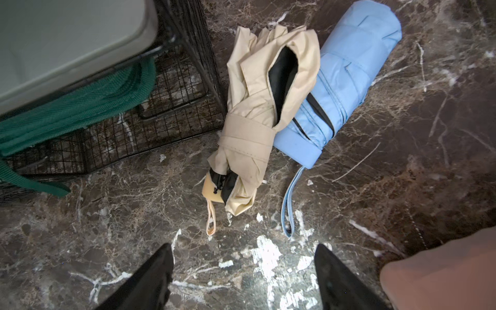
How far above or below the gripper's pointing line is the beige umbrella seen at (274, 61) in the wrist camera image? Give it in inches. up: 3.4
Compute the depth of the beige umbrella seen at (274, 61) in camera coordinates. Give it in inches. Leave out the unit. 5.6
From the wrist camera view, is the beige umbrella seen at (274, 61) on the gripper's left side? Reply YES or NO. NO
